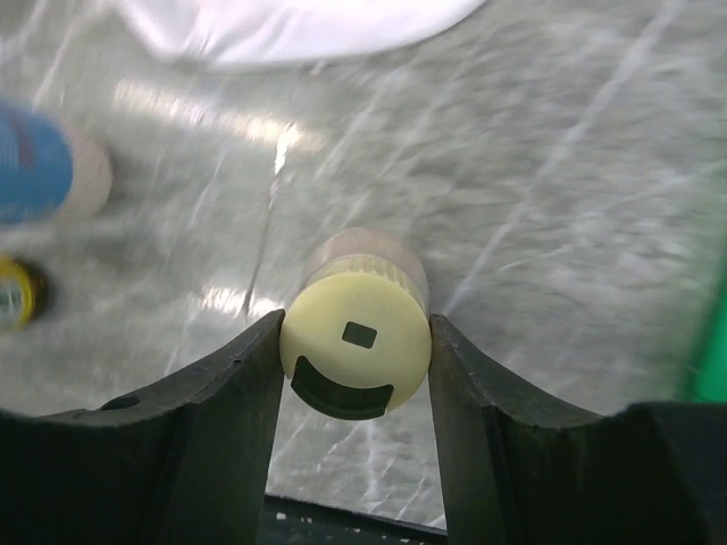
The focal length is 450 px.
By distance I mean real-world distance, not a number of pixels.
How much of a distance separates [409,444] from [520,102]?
8.41 inches

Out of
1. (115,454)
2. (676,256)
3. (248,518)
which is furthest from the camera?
(676,256)

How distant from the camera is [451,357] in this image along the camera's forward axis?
10.4 cm

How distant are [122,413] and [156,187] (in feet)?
0.70

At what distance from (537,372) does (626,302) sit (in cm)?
6.9

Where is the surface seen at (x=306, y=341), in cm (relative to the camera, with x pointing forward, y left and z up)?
(13.4, 2.0, -2.1)

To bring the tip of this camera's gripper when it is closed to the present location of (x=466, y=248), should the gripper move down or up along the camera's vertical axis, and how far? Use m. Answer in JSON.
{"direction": "up", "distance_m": 0.032}

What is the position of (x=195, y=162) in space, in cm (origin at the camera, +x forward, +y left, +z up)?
(25.0, 9.9, 6.1)

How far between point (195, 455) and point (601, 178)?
0.26 meters

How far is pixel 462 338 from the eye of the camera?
4.69 inches

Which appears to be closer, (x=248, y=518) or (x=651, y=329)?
(x=248, y=518)

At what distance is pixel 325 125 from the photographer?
0.822ft

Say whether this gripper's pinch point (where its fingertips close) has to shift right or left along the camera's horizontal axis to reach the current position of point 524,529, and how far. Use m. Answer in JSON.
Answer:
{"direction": "right", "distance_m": 0.025}

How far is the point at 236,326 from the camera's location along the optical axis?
262mm

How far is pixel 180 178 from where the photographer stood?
0.824ft

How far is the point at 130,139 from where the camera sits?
0.25 meters

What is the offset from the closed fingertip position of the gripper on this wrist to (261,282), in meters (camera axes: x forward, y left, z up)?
(0.111, 0.059, 0.012)

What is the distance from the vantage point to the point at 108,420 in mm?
61

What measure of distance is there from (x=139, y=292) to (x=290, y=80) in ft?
0.49

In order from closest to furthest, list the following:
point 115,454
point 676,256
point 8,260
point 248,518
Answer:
point 115,454 < point 248,518 < point 8,260 < point 676,256

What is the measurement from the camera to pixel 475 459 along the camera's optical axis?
0.07 metres

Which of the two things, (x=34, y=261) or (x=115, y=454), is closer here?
(x=115, y=454)

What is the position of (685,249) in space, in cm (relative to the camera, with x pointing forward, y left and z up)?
(26.7, -18.9, 1.3)

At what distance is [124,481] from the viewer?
0.06 meters

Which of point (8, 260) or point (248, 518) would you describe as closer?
point (248, 518)

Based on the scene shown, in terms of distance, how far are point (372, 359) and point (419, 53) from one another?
189mm

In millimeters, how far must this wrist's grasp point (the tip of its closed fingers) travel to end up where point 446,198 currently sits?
133
